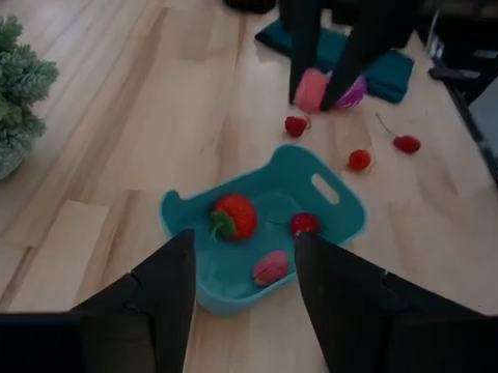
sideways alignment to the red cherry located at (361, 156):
6.0 inches to the right.
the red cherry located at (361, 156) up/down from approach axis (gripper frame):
1.5 inches down.
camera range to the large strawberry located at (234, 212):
11.2 inches.
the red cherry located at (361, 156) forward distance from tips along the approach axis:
10.6 inches.
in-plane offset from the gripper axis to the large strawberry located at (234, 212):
0.2 inches to the right, 2.3 inches down.
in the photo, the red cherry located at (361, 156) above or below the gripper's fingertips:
Above.
